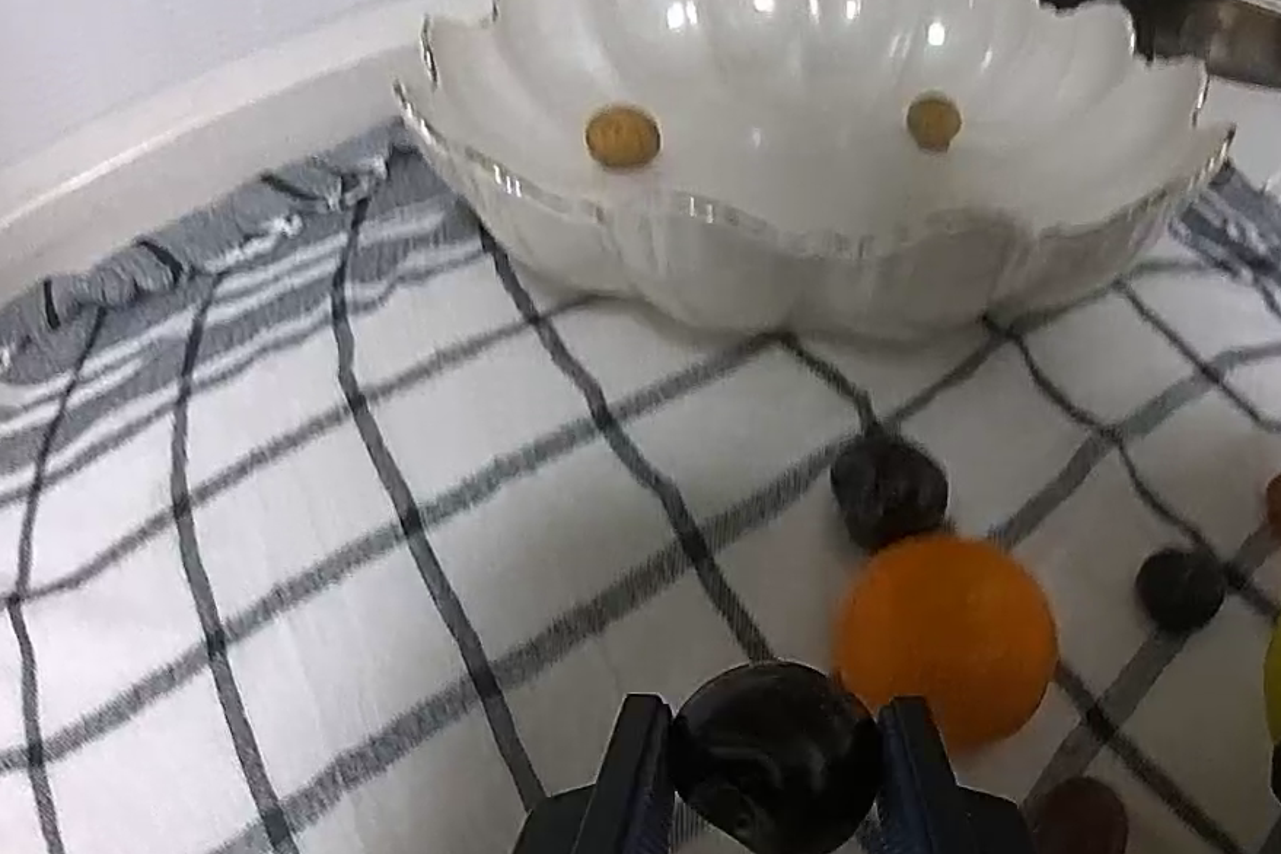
Could you tell me the width of the dark plum near <778, 776>?
~29 mm

How much distance separates the camera from the checked cloth near <203, 612>?
~198 mm

